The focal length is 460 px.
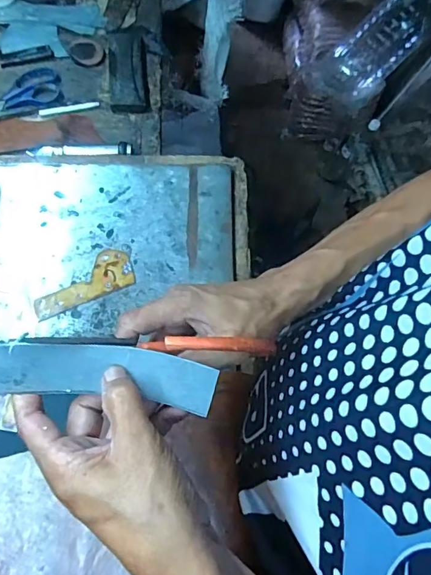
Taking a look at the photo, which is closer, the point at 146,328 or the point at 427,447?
the point at 427,447

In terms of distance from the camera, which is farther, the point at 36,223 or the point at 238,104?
the point at 238,104

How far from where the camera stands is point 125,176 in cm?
57.0

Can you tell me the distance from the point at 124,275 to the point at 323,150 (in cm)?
146.2

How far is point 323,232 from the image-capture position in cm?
168.7

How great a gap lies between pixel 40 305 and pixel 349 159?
1412mm

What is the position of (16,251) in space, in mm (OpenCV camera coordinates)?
(-237, -43, 526)

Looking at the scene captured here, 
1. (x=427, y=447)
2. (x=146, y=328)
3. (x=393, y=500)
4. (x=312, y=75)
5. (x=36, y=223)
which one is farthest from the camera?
(x=312, y=75)

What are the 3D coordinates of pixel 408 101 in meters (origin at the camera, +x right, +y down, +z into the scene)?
(0.712, -0.693, 1.744)

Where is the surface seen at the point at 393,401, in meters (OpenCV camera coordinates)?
(0.093, 0.059, 0.258)

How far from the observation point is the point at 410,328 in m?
0.279

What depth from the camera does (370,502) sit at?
0.281 m

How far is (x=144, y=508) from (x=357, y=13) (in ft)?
6.411

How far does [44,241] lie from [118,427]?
0.340 metres

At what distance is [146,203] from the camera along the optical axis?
562 mm

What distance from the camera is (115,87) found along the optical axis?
0.659m

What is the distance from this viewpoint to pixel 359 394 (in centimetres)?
28.5

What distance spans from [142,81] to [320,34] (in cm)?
136.1

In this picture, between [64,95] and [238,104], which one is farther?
[238,104]

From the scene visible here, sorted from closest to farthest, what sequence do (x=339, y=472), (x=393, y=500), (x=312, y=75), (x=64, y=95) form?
(x=393, y=500) → (x=339, y=472) → (x=64, y=95) → (x=312, y=75)

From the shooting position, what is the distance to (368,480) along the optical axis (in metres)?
0.281

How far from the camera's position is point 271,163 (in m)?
1.751

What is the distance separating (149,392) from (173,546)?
9.0 cm
